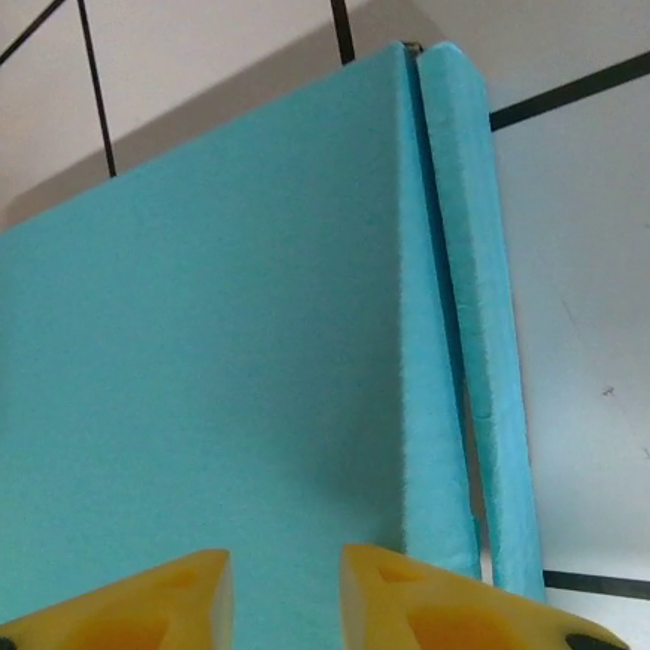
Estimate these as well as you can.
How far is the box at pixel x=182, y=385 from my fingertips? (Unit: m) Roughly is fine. The distance separating the box at pixel x=182, y=385 from the fingertips is 0.05 m.
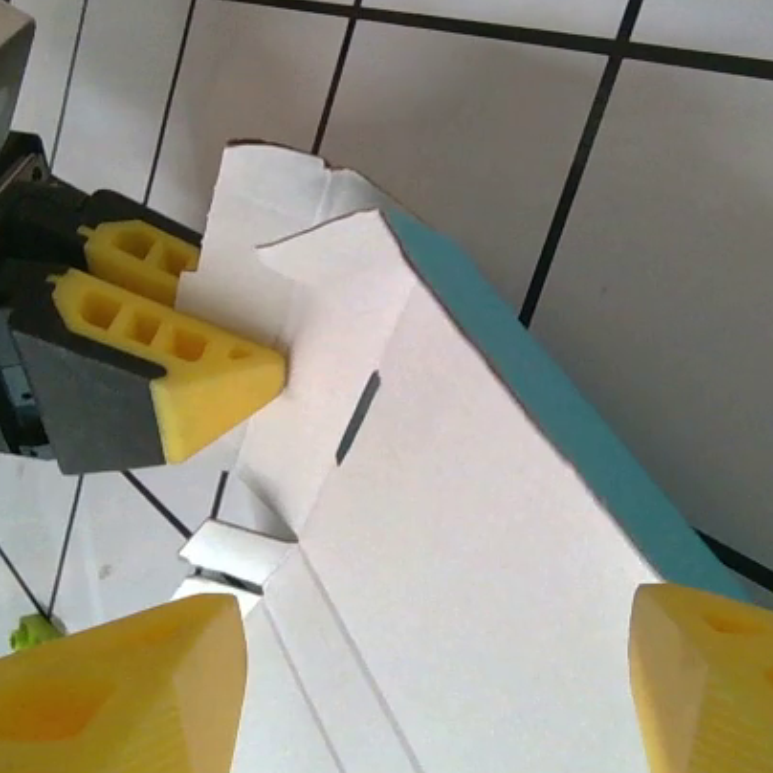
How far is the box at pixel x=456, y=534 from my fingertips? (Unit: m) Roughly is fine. The distance separating the box at pixel x=456, y=534 from the fingertips is 0.11 m.
